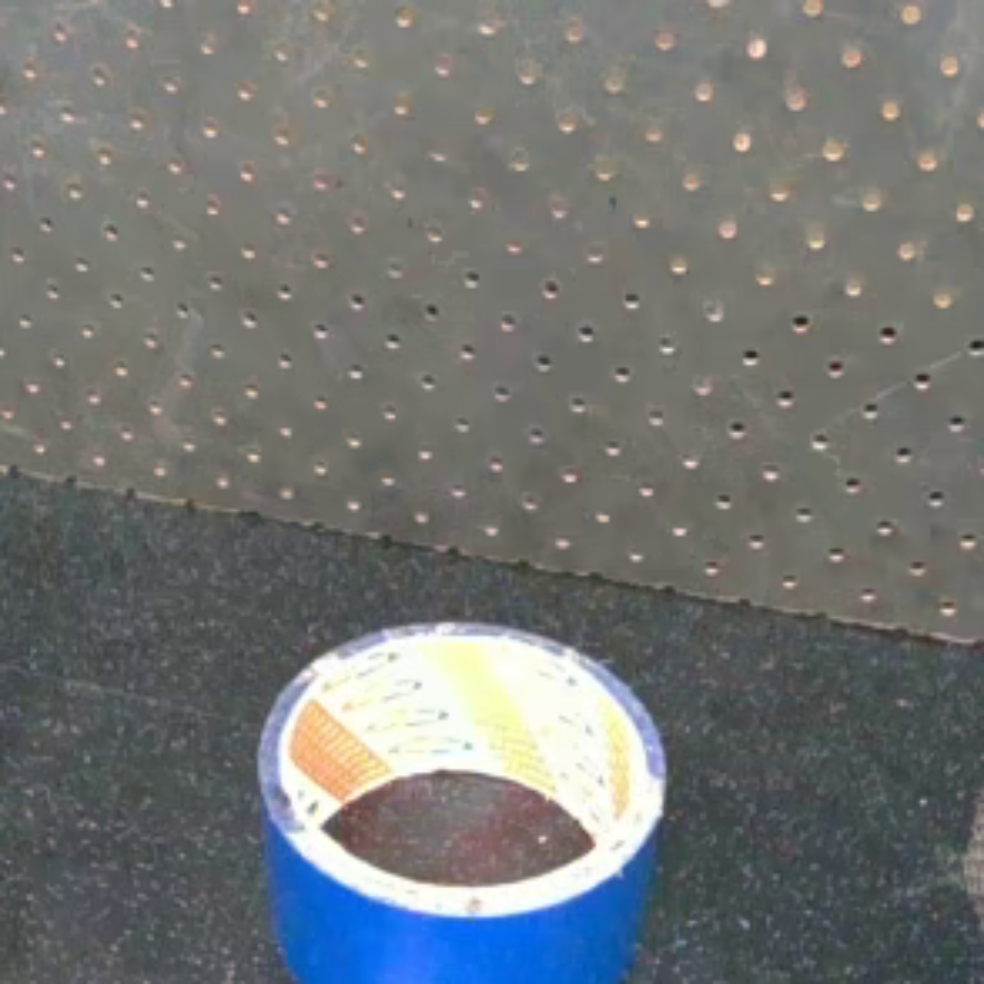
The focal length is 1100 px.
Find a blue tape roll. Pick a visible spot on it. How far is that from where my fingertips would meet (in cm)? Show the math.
Where the fingertips would meet: pixel (472, 789), depth ≈ 9.9 cm
Blue tape roll: pixel (433, 962), depth ≈ 22.2 cm
Ahead = object depth - fingertip depth = 22.2 - 9.9 = 12.3 cm
Right of the fingertips ≈ -0.8 cm
Down from the fingertips ≈ 7.3 cm
Total distance = √(ahead² + right² + down²) = √(12.3² + (-0.8)² + 7.3²) = 14.3 cm
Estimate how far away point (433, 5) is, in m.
0.32
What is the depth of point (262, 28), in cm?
33.9
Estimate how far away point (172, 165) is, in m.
0.37
